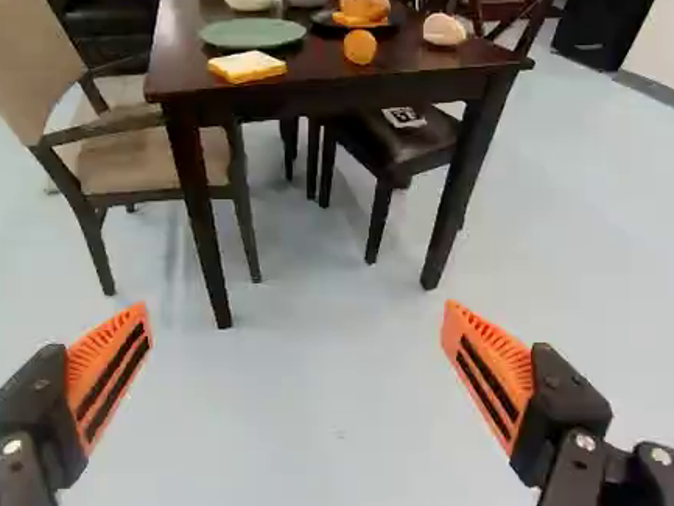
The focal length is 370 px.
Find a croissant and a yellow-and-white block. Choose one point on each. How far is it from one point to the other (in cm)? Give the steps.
Croissant: at (363, 5), depth: about 91.9 cm
Yellow-and-white block: at (246, 67), depth: about 66.6 cm
Difference across the image: about 38.3 cm
Depth difference = 91.9 - 66.6 = 25.3 cm
Total distance = sqrt(difference across the image^2 + depth difference^2) = sqrt(38.3^2 + 25.3^2) = 45.9 cm
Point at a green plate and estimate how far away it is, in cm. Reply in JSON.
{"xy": [251, 35], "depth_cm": 86.9}
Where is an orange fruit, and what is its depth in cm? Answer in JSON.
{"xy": [358, 49], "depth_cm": 72.3}
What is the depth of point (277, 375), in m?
1.013
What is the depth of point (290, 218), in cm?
150.7
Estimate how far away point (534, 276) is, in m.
1.305
